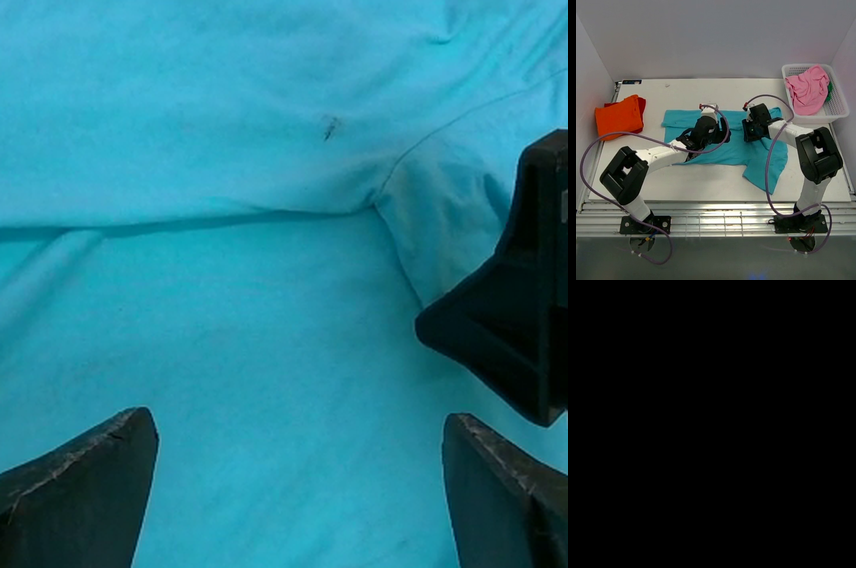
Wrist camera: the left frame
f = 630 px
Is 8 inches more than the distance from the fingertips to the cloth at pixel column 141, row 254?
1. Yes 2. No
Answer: 1
